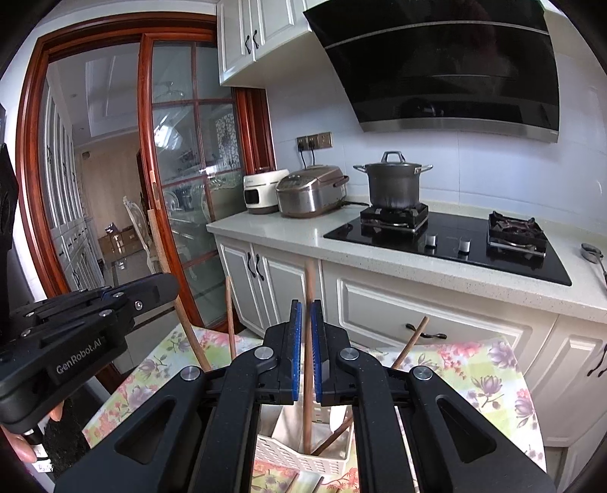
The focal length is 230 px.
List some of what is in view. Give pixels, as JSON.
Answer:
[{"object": "range hood", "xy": [455, 68]}]

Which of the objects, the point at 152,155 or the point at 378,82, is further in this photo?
the point at 152,155

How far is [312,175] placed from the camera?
99.4cm

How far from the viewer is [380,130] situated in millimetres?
913

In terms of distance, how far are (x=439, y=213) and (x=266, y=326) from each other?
1042mm

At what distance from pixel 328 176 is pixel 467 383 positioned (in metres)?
0.943

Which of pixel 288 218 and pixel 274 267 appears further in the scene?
pixel 288 218

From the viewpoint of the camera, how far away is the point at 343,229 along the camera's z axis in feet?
2.666

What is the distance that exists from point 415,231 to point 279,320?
0.760 metres

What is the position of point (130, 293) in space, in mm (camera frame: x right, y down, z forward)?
(-98, 24, 103)

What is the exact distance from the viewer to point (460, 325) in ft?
1.626

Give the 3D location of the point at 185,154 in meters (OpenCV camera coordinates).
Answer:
(-0.718, -0.582, 1.194)

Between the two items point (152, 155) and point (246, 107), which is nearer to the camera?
point (152, 155)

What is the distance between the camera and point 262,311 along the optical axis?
1.192 metres

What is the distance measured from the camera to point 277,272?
0.958m

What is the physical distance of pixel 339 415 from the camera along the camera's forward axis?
0.192 meters

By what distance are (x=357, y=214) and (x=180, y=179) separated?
1.028m

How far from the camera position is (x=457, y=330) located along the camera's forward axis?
50.6 centimetres
